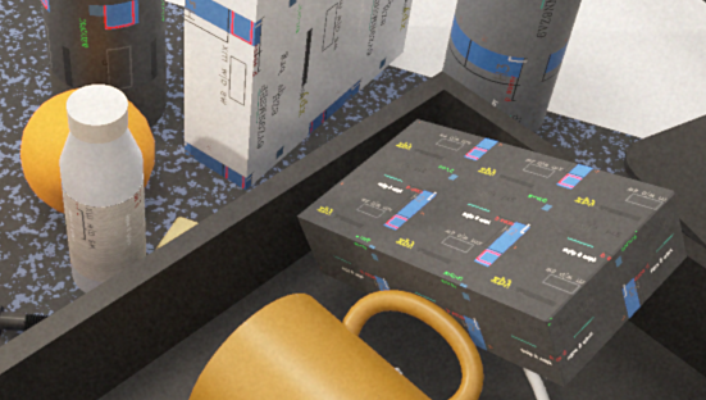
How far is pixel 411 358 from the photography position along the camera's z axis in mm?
612

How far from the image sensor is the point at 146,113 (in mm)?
708

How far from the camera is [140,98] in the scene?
27.33 inches

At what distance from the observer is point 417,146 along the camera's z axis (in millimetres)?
605

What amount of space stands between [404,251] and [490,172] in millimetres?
69

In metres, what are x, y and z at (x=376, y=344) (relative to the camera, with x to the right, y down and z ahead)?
(0.013, 0.082, 0.616)

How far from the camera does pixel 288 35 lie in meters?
0.634

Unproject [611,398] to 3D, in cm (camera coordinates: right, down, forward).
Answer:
(14.5, 11.1, 60.9)

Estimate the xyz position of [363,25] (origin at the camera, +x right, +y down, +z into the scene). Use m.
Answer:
(0.007, -0.117, 0.718)

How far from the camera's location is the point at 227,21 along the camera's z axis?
0.606 m

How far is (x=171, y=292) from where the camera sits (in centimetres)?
56.4

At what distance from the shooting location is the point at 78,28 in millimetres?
643

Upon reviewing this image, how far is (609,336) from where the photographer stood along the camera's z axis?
0.497m

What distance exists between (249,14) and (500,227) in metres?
0.186
